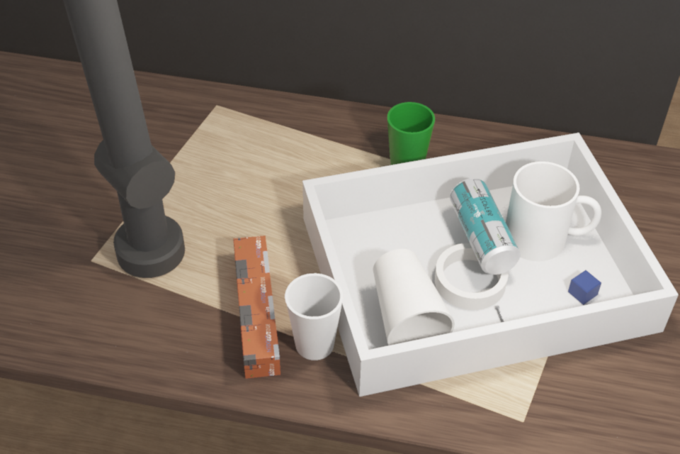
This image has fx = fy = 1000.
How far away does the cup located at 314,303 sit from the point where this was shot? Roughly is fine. 124 cm
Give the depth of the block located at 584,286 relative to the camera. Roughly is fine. 129 cm
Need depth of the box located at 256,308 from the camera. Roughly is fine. 125 cm
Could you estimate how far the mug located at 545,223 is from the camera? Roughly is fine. 130 cm
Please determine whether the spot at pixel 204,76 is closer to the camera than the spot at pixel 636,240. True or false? false
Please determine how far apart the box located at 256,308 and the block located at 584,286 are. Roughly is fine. 42 cm
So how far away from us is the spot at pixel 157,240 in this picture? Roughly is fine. 131 cm
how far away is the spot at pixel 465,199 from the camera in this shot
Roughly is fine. 133 cm
